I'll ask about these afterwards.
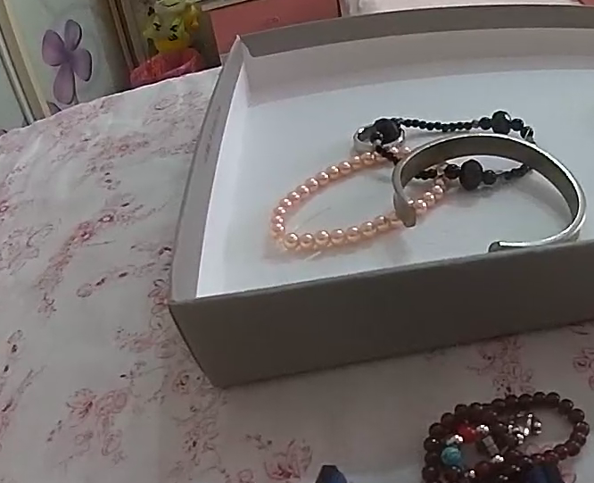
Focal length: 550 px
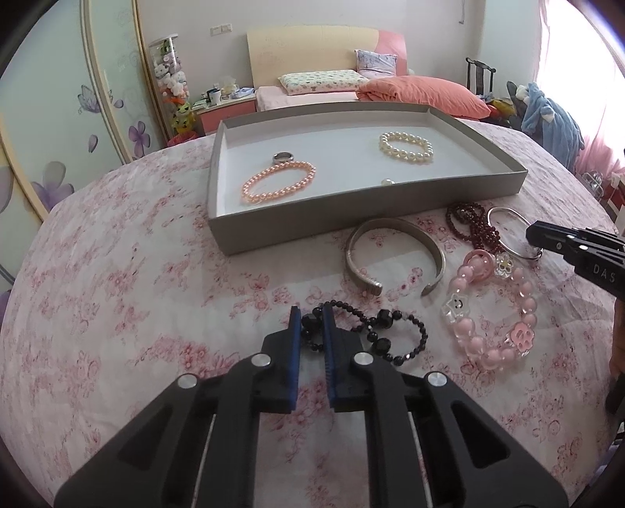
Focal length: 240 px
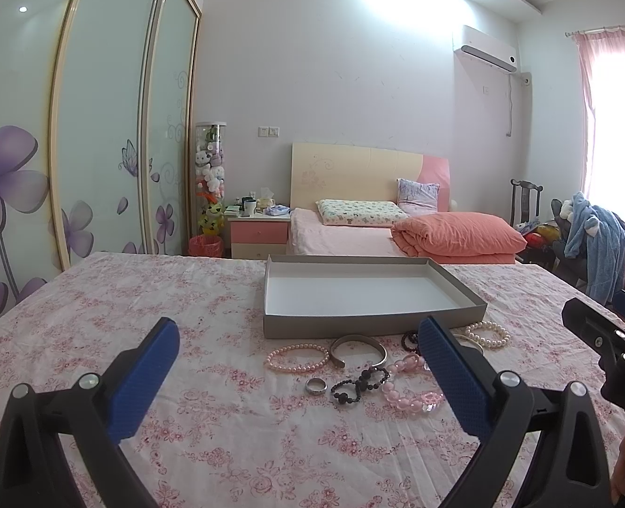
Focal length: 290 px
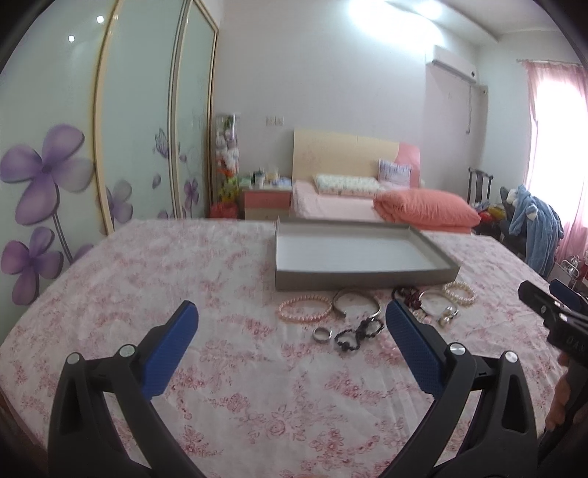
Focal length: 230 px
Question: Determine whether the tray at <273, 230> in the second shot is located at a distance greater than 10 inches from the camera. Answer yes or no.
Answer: no

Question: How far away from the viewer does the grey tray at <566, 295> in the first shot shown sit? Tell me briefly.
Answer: Its depth is about 5.1 inches.

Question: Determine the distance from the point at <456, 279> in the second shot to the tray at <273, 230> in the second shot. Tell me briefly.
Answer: Best guess: 4.7 inches.

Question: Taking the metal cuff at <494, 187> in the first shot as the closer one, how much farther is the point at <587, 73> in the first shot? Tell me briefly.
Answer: I'd say 2.6 inches.

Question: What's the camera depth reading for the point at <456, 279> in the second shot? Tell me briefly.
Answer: Somewhere near 5.1 inches.

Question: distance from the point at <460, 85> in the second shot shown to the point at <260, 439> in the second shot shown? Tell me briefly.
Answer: 68.0 inches or so.

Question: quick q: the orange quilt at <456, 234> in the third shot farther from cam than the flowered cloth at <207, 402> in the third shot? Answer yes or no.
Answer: yes

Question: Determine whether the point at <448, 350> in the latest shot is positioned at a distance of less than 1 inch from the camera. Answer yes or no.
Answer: no

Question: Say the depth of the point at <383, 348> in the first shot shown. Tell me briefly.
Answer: It's 5.6 inches away.

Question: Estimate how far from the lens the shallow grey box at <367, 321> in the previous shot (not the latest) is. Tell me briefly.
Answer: Around 13.5 inches.

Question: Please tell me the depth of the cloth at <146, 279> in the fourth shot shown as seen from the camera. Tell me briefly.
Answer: That's 11.9 inches.

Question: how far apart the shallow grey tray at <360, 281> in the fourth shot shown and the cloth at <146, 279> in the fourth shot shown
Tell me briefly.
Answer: My estimate is 13.0 inches.

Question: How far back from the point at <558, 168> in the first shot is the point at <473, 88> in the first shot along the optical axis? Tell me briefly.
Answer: My estimate is 3.1 inches.

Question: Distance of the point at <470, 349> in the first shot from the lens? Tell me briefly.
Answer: Approximately 5.6 inches.

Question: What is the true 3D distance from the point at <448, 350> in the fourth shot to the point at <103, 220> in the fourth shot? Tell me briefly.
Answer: About 42.1 inches.

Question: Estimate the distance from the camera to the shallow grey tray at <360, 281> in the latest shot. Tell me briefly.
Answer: 12.2 inches.

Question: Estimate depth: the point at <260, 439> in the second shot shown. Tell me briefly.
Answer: Somewhere near 3.4 inches.

